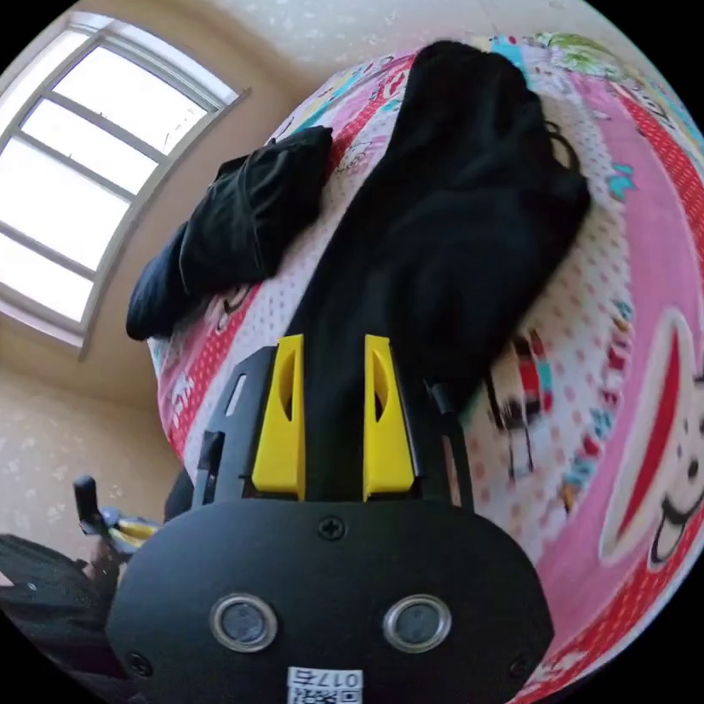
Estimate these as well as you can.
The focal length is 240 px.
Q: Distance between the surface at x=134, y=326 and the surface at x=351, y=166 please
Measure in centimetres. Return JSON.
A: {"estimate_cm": 58.4}
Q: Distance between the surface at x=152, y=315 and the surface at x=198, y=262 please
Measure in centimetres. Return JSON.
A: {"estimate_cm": 20.2}
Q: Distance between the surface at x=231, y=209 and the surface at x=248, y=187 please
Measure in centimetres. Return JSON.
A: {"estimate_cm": 4.5}
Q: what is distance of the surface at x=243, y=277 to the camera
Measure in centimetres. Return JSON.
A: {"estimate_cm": 32.9}
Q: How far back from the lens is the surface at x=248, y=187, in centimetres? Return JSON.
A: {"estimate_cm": 28.8}
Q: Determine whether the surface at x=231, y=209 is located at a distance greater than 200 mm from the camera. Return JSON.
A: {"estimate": true}
